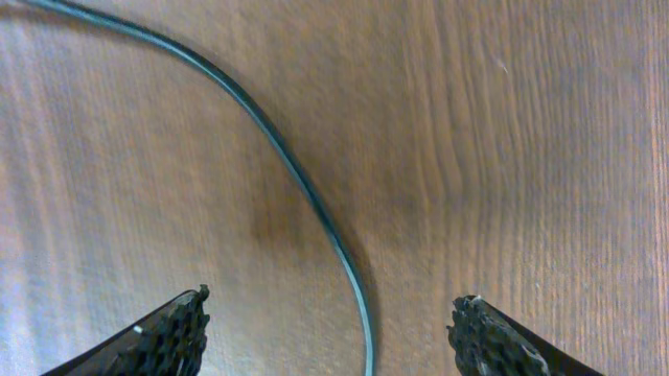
Q1. Which is the far one, pixel (x=78, y=227) or pixel (x=526, y=50)?
A1. Pixel (x=526, y=50), by depth.

Q2. Depth comparison between pixel (x=50, y=98) and pixel (x=609, y=336): which is farther?
A2. Pixel (x=609, y=336), by depth.

Q3. Distance of pixel (x=102, y=144) from the lens, in centimetres?
A3. Around 11.8cm.

Q4. How far into the scene is pixel (x=50, y=265), counting from the camera, in centimetres?
A4. 11.8cm from the camera.

Q5. Could you estimate how far pixel (x=300, y=245) is from the camera, in centimetres?
A5. That's 13.1cm.

Q6. If you stretched a string from pixel (x=50, y=265) straight to pixel (x=102, y=144), how long would it be, in centimetres?
A6. Just about 4.6cm.

Q7. Calculate the distance from pixel (x=50, y=98) to pixel (x=300, y=245). Answer in centimetres.
A7. Roughly 10.0cm.

Q8. Checking: how far is pixel (x=526, y=50) from pixel (x=78, y=227), in centimetres?
A8. Best guess: 18.6cm.

